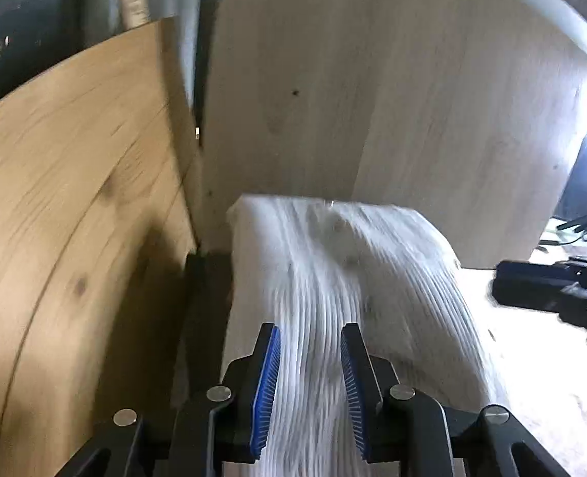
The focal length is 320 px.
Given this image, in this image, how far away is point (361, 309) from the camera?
156 mm

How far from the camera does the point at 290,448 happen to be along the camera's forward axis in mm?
101

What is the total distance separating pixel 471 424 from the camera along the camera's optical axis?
2.38 inches

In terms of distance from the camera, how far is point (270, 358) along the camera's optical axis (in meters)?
0.10

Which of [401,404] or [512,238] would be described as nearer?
[401,404]

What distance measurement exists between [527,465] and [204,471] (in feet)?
0.23

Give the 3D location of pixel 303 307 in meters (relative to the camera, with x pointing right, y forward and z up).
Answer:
(0.005, 0.148, -0.033)

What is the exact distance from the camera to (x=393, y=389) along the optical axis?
0.07 m

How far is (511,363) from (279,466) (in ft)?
1.01

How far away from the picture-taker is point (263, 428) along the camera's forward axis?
0.239 ft

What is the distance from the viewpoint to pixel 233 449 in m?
0.06

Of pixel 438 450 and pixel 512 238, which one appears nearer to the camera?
pixel 438 450

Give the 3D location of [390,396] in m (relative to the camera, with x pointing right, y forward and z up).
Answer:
(0.025, 0.071, -0.041)

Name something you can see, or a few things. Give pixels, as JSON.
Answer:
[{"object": "tan pine board", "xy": [35, 236]}, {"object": "paler board", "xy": [393, 82]}, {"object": "folded white ribbed garment", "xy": [342, 272]}]

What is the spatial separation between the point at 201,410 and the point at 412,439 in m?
0.05

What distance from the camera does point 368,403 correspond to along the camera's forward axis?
74 millimetres

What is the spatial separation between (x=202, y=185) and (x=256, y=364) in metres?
0.21

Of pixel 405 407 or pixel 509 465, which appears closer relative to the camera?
pixel 509 465
